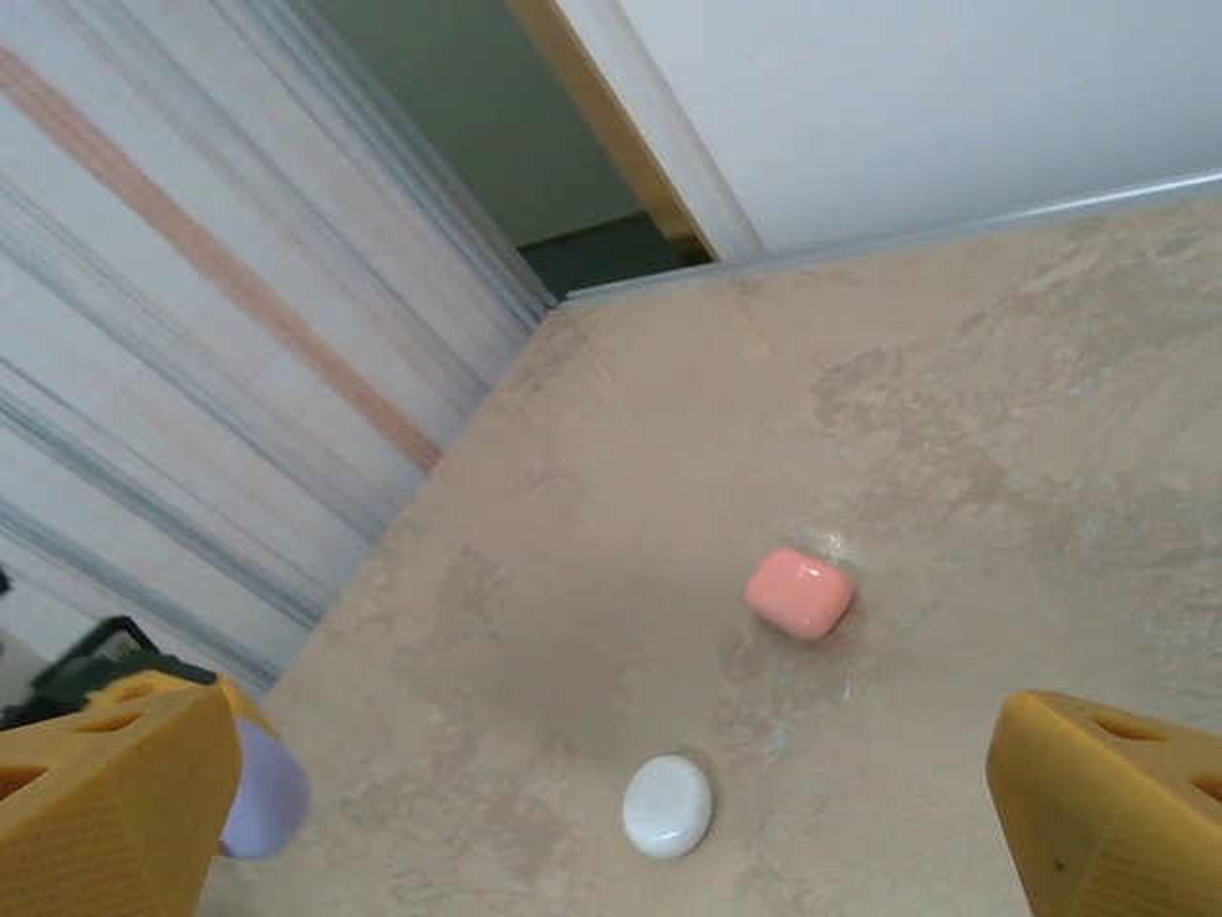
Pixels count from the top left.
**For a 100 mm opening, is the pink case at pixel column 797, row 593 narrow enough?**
yes

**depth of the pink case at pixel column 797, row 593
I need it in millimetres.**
417 mm

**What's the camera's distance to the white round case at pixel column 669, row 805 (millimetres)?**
380 mm

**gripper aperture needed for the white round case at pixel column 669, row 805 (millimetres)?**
50 mm

